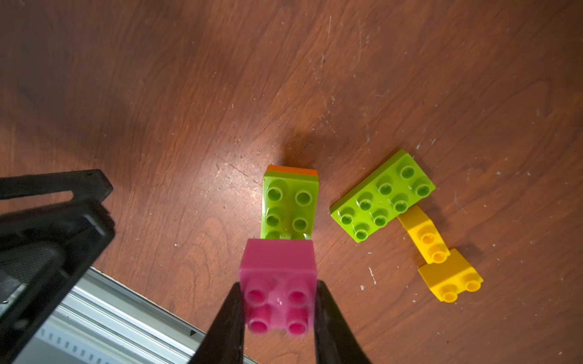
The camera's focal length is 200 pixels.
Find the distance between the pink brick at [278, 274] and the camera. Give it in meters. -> It's 0.078 m away.
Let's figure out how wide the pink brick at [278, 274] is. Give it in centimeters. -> Maybe 2.9 cm.
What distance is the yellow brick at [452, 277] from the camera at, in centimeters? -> The depth is 14.6 cm.
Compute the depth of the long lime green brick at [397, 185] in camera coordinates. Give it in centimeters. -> The depth is 13.6 cm.
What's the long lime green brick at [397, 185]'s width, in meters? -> 0.034 m, roughly.
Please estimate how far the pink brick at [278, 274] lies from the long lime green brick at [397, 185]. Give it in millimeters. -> I'd say 102 mm.
